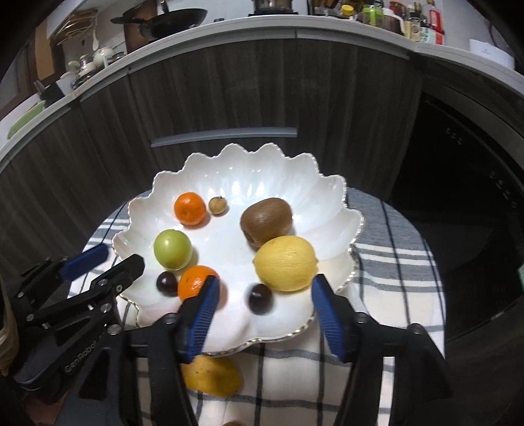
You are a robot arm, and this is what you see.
To tow the green fruit @ column 172, row 247 further from the centre of the photo, which side of it should the rope be tied to, left or right?
A: right
B: left
B
If the big orange mandarin @ column 192, row 281 were packed so it is in the same image column as the yellow fruit @ column 286, row 262, would that mean pushing it right?
A: no
B: yes
B
Which half of the picture (right or left) would you mask so that the green fruit @ column 172, row 247 disappears?
A: right
B: left
B
Suppose the yellow fruit @ column 286, row 262 got nudged directly toward the big orange mandarin @ column 192, row 281. Would it move to the left or right in the image?
A: left
B: right
A
